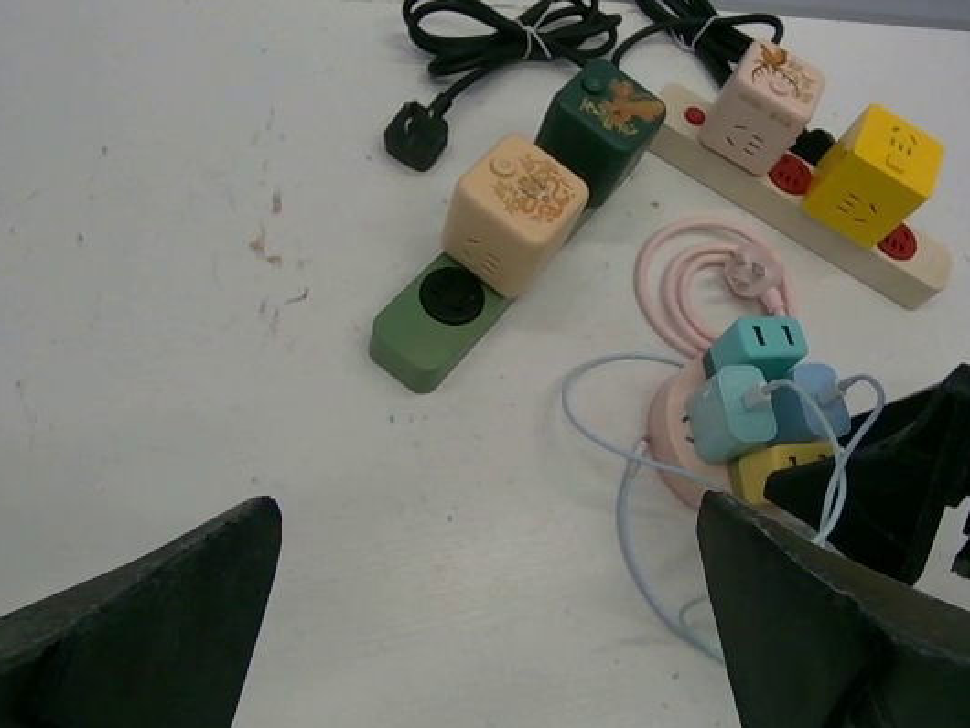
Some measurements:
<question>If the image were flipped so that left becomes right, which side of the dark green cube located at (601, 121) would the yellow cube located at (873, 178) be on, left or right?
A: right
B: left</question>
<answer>B</answer>
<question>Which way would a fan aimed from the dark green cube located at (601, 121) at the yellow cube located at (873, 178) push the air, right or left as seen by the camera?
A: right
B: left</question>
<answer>A</answer>
